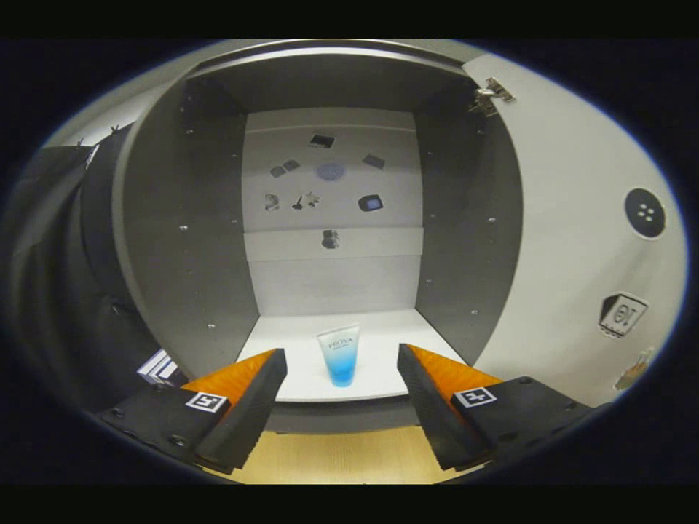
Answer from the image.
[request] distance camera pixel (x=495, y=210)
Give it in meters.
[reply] Around 0.238 meters.
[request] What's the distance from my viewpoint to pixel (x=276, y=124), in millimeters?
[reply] 381 millimeters.
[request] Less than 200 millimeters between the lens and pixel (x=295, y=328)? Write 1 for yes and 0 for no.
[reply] 0
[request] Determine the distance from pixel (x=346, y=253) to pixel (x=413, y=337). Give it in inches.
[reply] About 8.8 inches apart.
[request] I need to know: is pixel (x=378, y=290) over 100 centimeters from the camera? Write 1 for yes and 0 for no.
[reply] 0
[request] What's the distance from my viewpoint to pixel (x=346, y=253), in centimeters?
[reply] Pixel (x=346, y=253) sits about 46.9 centimeters away.
